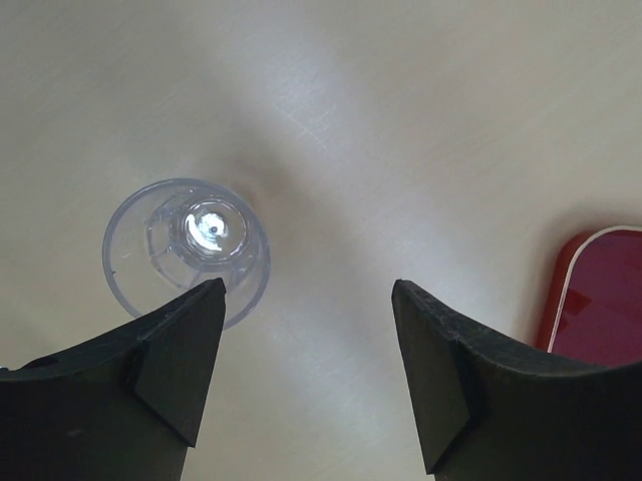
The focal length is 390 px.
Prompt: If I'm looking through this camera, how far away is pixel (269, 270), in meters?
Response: 0.228 meters

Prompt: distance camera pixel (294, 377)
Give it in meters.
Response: 0.245 meters

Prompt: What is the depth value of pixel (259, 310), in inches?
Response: 9.2 inches

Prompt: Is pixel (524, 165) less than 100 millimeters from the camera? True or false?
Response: false

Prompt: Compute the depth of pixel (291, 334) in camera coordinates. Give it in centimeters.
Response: 23.8 centimeters

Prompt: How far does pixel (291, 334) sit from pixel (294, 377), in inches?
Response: 1.2 inches

